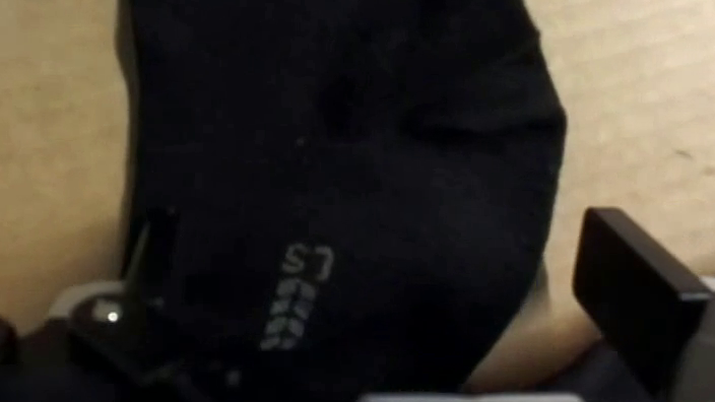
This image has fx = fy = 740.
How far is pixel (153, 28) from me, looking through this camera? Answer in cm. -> 14 centimetres.
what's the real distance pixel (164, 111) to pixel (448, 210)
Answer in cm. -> 6 centimetres.
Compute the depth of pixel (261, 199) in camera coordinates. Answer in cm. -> 15 centimetres.
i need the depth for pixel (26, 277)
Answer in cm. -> 15 centimetres.
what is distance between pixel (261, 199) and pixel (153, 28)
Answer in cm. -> 4 centimetres.
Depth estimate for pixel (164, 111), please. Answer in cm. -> 15 centimetres.
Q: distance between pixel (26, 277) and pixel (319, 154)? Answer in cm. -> 7 centimetres.
